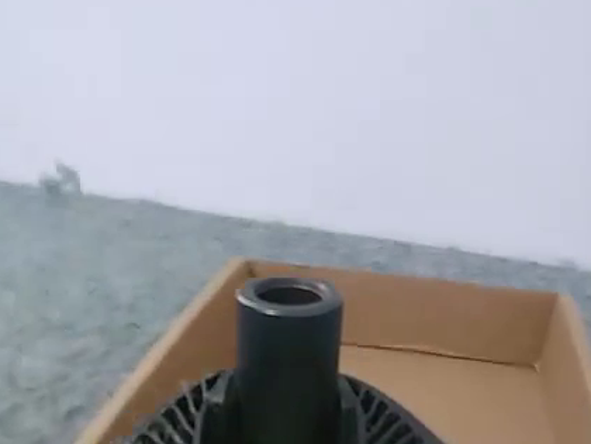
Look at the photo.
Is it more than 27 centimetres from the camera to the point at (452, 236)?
yes
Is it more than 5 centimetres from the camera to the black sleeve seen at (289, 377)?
yes
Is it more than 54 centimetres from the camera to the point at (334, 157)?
no
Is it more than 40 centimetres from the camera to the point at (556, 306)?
no
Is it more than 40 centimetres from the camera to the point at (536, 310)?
no
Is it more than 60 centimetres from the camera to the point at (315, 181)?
no
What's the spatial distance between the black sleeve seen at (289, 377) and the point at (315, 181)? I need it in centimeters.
around 33.5 centimetres
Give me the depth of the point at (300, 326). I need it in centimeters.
around 10.4 centimetres
